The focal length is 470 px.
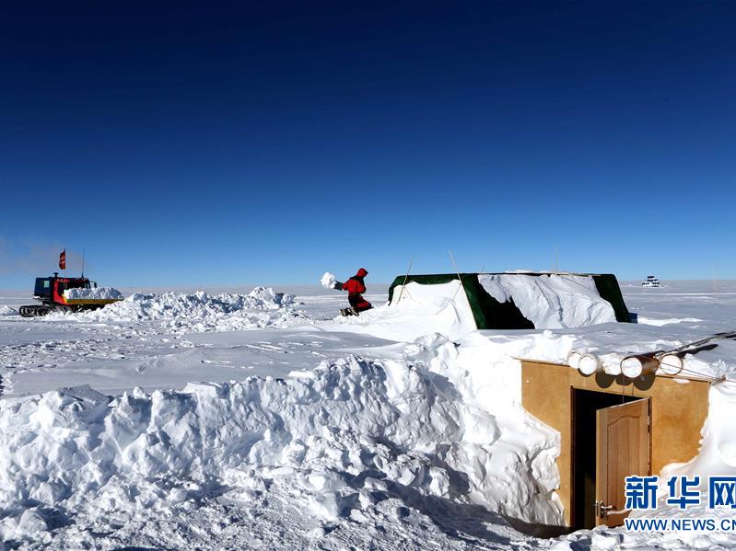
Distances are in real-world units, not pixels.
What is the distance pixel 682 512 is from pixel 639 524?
430 millimetres

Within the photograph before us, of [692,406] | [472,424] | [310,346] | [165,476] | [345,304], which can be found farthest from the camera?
[345,304]

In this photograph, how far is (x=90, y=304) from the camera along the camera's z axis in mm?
20091

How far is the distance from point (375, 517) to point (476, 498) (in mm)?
2017

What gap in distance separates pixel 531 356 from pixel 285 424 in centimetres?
405

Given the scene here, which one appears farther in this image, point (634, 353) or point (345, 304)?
point (345, 304)

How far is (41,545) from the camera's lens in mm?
3900

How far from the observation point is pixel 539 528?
646 cm

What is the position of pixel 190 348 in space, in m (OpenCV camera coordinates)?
(-3.65, 1.50, 9.53)

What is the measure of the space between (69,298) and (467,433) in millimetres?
19422

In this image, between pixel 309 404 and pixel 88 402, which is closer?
pixel 88 402

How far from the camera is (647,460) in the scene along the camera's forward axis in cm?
648

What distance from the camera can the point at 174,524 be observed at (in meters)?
4.27

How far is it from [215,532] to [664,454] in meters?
5.68

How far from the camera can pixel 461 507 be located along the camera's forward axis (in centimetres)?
569

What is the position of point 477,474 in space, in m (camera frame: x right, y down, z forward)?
(1.46, 2.67, 6.32)

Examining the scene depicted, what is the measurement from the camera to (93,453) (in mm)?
4853

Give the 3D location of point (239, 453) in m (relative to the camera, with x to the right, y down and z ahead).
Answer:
(-1.52, 2.10, 5.49)

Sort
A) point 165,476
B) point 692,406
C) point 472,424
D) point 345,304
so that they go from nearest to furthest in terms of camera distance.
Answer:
point 165,476 < point 692,406 < point 472,424 < point 345,304

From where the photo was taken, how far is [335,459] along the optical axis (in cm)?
542

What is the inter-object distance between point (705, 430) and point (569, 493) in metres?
2.05

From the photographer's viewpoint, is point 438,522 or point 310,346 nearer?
point 438,522

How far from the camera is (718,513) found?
13.3ft
